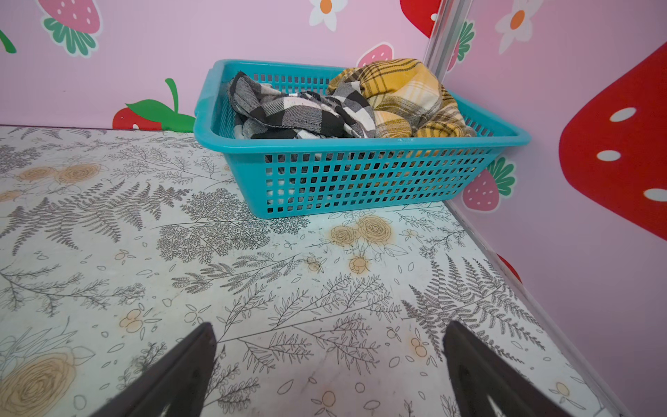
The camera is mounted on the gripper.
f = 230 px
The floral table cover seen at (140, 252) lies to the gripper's left.
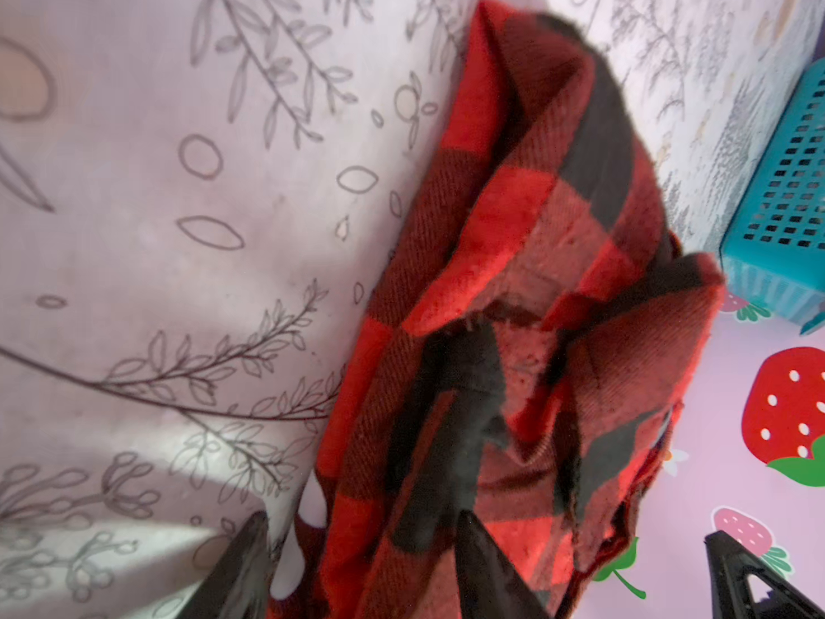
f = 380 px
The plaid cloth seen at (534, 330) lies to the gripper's right.
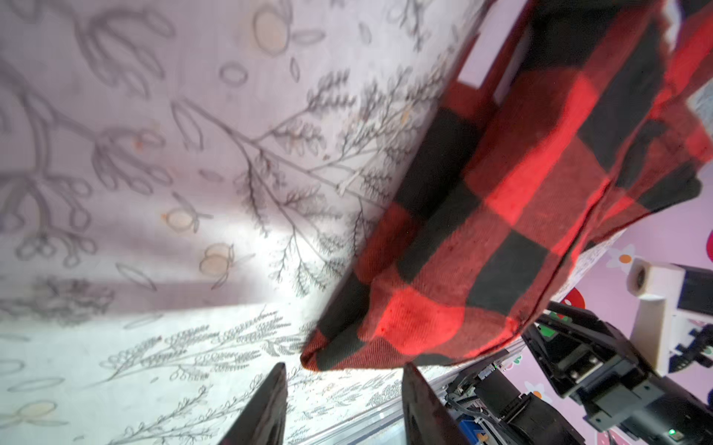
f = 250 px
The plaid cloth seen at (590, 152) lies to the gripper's right.
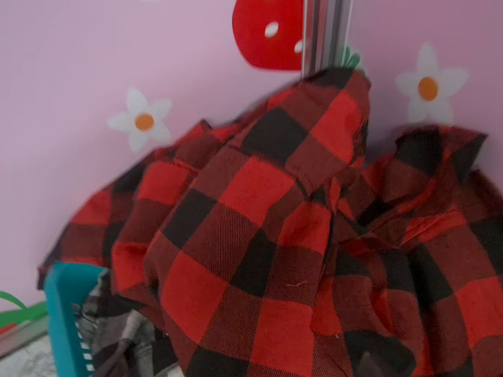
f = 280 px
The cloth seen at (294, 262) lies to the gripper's right.
